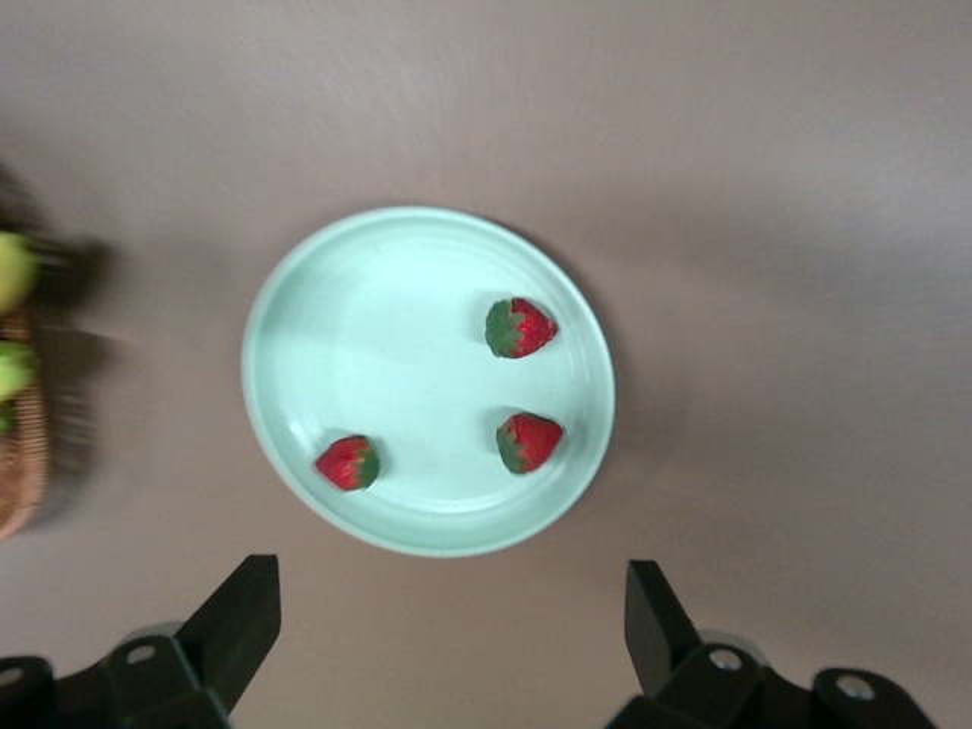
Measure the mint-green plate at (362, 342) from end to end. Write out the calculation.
Physical span ≈ 19.9 cm
Edge pixels: (250, 322), (608, 441)
Span in pixels = √((608 − 250)² + (441 − 322)²) = 377 px
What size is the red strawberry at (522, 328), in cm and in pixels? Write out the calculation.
Physical span ≈ 3.6 cm
Edge pixels: (486, 328), (556, 328)
Span in pixels = 556 − 486 = 70 px
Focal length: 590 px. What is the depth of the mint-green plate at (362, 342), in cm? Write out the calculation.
Depth = focal length × physical span ÷ span in pixels = 590 × 19.9 ÷ 377 = 31.1 cm
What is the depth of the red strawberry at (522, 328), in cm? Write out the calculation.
Depth = focal length × physical span ÷ span in pixels = 590 × 3.6 ÷ 70 = 30.3 cm
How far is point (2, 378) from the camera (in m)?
0.30
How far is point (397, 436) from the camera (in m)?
0.35
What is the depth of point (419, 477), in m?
0.35
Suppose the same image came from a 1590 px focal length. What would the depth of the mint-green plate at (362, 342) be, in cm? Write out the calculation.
Depth = focal length × physical span ÷ span in pixels = 1590 × 19.9 ÷ 377 = 83.9 cm
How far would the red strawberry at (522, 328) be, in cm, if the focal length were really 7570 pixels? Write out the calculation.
Depth = focal length × physical span ÷ span in pixels = 7570 × 3.6 ÷ 70 = 389.3 cm
